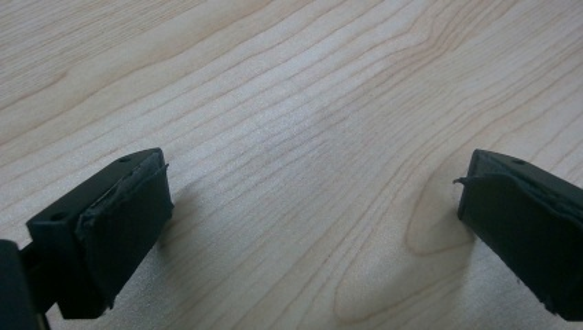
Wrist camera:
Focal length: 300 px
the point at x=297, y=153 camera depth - 12.5 centimetres
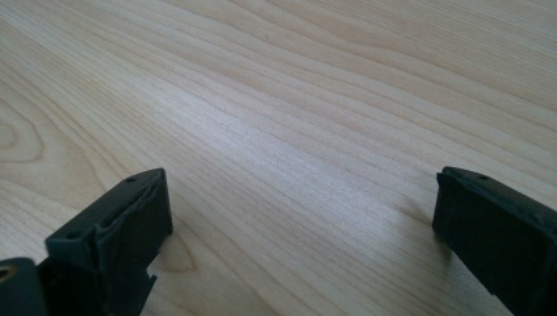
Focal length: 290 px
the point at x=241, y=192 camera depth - 10.2 centimetres
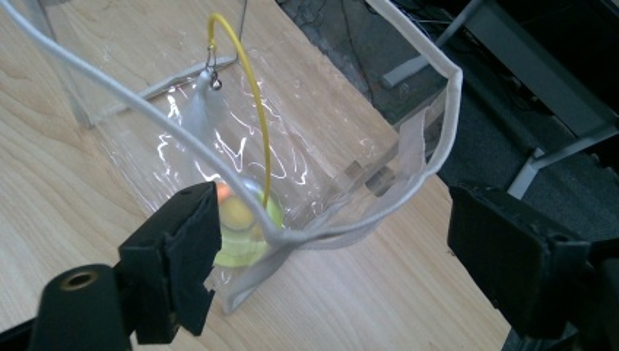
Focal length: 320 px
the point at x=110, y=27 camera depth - 38.8 centimetres
